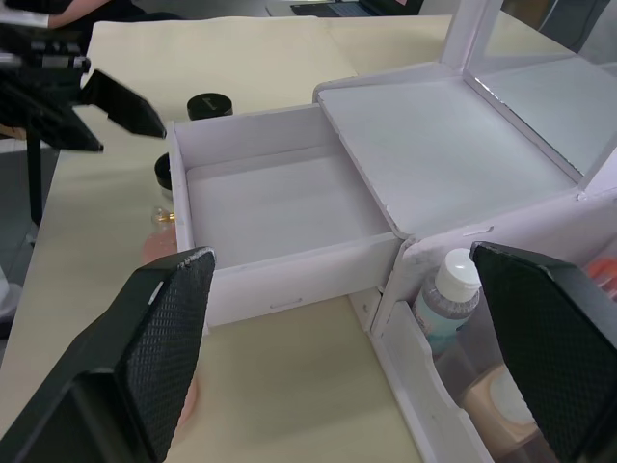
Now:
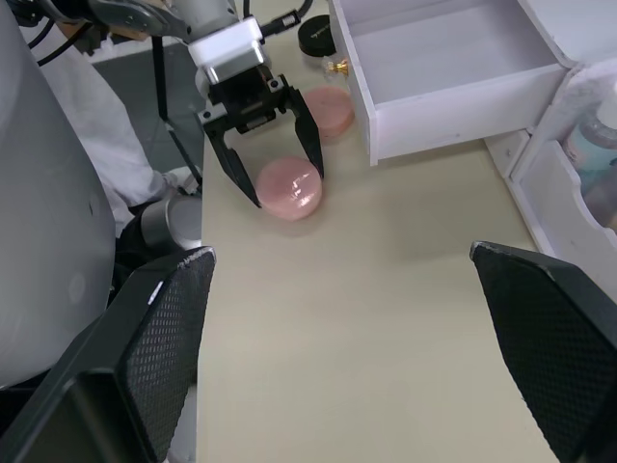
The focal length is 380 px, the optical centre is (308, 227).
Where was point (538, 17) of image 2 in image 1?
[372, 183]
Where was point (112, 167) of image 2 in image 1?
out of view
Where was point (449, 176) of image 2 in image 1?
[310, 328]
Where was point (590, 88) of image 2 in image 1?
[425, 257]
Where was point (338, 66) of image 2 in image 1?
[170, 216]
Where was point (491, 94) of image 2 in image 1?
[329, 262]
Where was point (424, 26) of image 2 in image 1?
[276, 173]
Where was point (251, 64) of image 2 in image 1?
moved
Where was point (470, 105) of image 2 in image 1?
[309, 274]
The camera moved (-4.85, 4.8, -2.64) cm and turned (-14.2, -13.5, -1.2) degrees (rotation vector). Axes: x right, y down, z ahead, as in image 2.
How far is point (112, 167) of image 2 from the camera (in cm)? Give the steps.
Match in image 1: out of view, so can't triangulate
Estimated depth ≈ 96.5 cm
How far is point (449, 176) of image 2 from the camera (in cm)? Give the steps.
Match in image 1: (310, 328)
Lens distortion: small
With the camera's turn undone = (310, 328) rotated by (14.2, 13.5, 1.2) degrees = (399, 234)
Disparity in y = 234 - 176 = 58 px
Pixels from centre = 234 - 227 = 7 px
Depth = (focal length × move down - pixels from centre × move ahead) / disparity = (380 × 4.8 - 7 × (-2.64)) / 58 = (1824 - (-18.48)) / 58 = 1842.48 / 58 = 31.8 cm
